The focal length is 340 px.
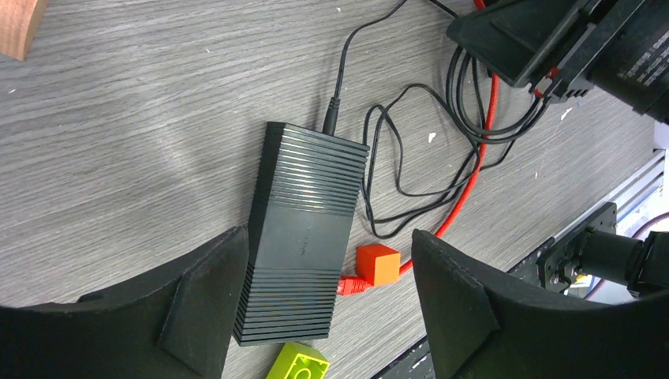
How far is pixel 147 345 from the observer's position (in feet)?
0.225

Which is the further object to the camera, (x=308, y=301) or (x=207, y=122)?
(x=308, y=301)

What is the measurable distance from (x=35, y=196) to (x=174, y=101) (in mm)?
82

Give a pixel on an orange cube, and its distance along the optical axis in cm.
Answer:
(378, 264), 25.7 cm

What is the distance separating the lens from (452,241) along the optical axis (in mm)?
339

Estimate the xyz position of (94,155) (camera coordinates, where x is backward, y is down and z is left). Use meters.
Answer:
(-0.175, -0.019, 0.125)

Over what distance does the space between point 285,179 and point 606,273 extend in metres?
0.460

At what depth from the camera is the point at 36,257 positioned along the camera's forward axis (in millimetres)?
170

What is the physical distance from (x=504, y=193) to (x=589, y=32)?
204mm

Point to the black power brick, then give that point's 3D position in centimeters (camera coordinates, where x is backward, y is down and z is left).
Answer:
(304,229), at (-21.8, 2.4, 1.9)

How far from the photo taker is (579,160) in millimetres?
451

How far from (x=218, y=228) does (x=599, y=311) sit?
0.665 ft

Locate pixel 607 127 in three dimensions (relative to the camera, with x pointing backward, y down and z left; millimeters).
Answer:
(-480, -92, -390)

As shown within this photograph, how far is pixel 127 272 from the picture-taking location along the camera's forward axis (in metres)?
0.192

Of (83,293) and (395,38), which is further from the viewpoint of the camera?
(395,38)

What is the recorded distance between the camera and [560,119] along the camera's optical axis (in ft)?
1.343

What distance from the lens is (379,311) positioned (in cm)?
30.1

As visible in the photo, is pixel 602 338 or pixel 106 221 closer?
pixel 602 338

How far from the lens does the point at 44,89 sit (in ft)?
0.528
